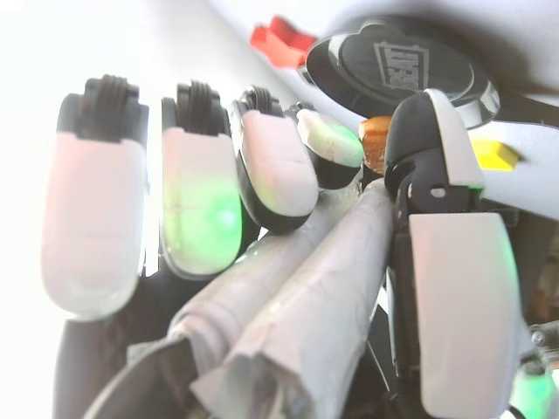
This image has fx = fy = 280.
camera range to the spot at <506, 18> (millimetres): 135
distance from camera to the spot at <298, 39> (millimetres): 223
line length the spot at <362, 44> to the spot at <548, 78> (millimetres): 120
